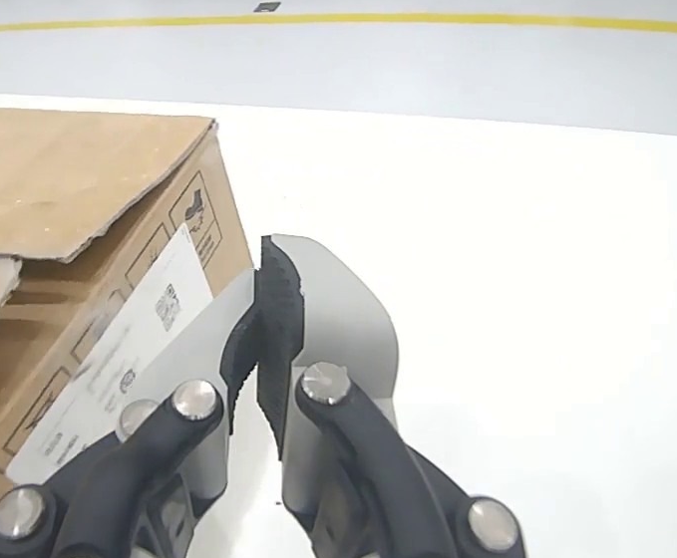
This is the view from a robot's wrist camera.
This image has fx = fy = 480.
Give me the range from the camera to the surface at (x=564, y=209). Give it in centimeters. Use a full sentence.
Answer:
Measured from the camera, the surface at (x=564, y=209) is 40.5 cm away.
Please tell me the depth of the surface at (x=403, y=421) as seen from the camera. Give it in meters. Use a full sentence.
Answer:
The surface at (x=403, y=421) is at a depth of 0.299 m.
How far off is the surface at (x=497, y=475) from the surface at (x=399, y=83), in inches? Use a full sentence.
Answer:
Between the surface at (x=399, y=83) and the surface at (x=497, y=475), the distance is 65.6 in.
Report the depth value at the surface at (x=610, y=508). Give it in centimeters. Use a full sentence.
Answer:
The range from the camera to the surface at (x=610, y=508) is 26.3 cm.
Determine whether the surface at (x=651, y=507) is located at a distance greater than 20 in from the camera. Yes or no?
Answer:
No.
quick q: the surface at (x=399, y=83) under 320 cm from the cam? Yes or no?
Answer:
Yes.
